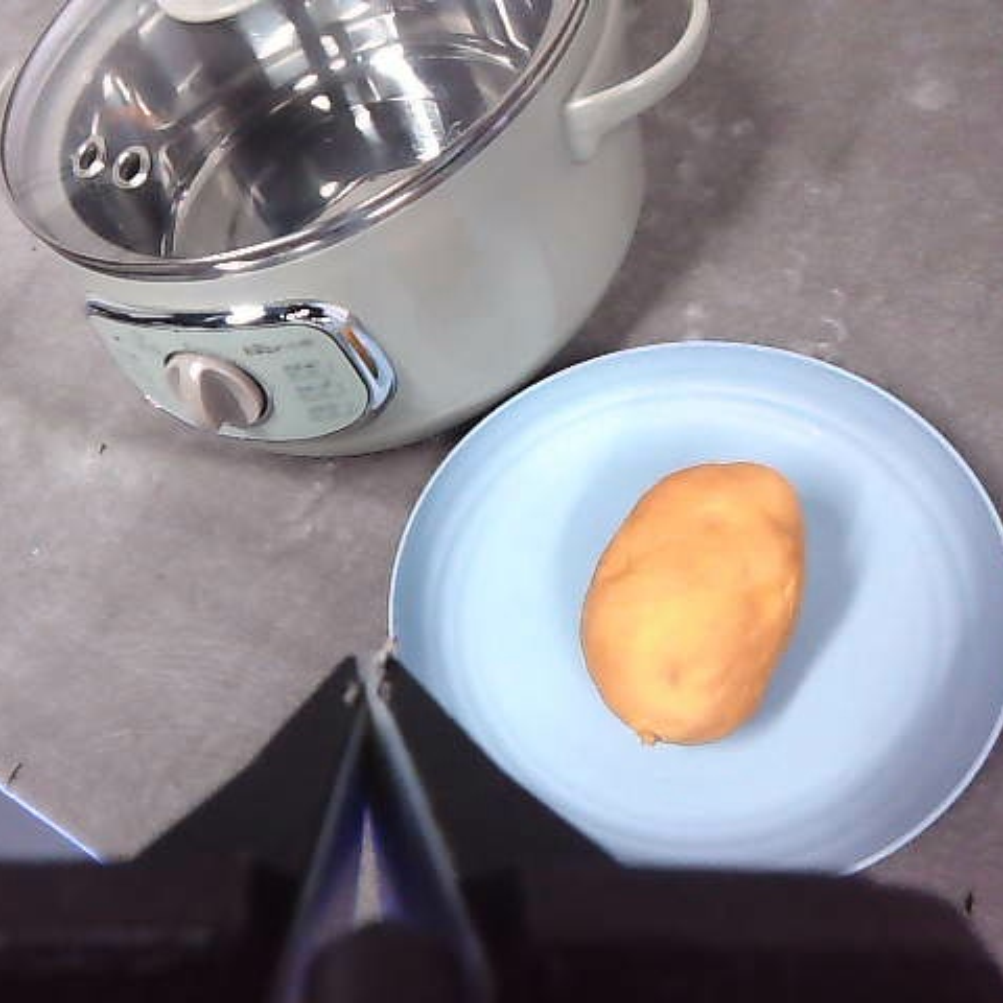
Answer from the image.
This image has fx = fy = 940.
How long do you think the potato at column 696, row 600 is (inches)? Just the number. 3.7
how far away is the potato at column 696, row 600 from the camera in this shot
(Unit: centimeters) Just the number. 28.1
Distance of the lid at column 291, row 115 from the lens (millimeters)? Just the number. 467
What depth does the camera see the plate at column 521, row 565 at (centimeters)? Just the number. 36.6
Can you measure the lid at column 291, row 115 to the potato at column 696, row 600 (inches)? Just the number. 12.5
